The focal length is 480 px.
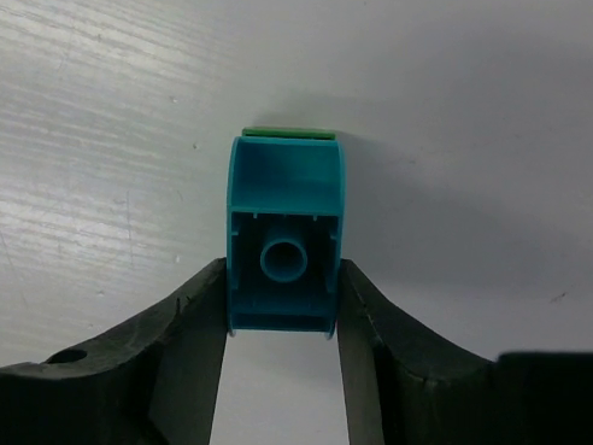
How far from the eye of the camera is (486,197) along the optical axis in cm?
17.9

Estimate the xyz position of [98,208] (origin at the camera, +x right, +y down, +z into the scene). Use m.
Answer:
(-0.074, -0.005, 0.176)

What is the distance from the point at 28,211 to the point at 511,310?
19.4cm

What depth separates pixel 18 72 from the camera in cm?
16.1

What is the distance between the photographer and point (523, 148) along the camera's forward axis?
17.4 centimetres

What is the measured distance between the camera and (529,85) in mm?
167

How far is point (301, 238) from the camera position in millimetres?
135

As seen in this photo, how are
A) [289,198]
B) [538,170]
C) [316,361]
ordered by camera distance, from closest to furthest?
1. [289,198]
2. [538,170]
3. [316,361]

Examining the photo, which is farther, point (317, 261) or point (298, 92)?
point (298, 92)

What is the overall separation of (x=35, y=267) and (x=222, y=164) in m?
0.084

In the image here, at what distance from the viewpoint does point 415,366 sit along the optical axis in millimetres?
69

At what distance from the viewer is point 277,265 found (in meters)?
0.137

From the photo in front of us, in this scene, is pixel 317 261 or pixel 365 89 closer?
pixel 317 261

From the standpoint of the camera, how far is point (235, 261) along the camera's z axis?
13.7 centimetres

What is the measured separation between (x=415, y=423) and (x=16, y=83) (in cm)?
17.0

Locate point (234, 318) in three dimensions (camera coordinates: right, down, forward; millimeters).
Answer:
(-18, 28, 138)

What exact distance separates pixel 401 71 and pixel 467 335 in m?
0.111

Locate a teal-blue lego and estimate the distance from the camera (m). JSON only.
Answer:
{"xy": [286, 220], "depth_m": 0.137}
